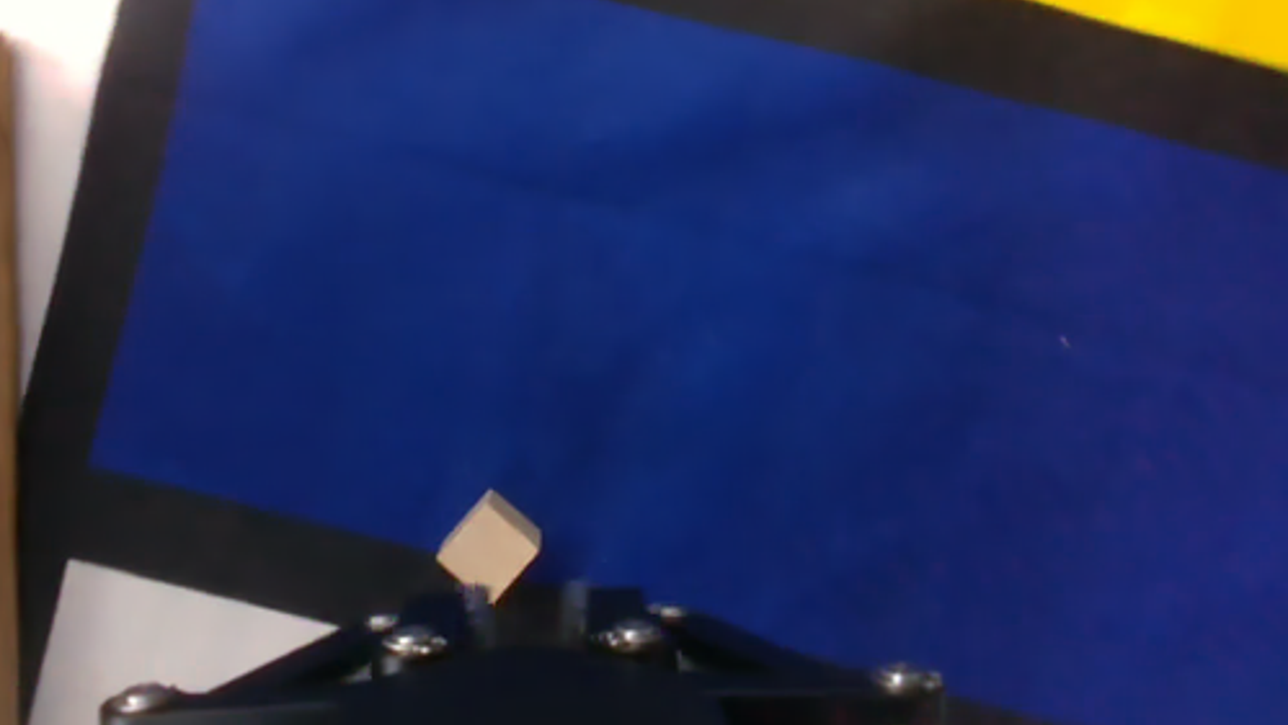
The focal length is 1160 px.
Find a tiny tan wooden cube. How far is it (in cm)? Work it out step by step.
Position in the image: (494, 543)
Opposite edges: (460, 521), (519, 572)
Size in the image = √((519 - 460)² + (572 - 521)²) = 78 px
Actual size ≈ 2.0 cm
Distance = focal length · actual size / size in the image = 1160 · 2.0 / 78 = 29.7 cm
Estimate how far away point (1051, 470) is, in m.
0.319
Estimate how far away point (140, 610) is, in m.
0.319
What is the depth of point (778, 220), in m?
0.319
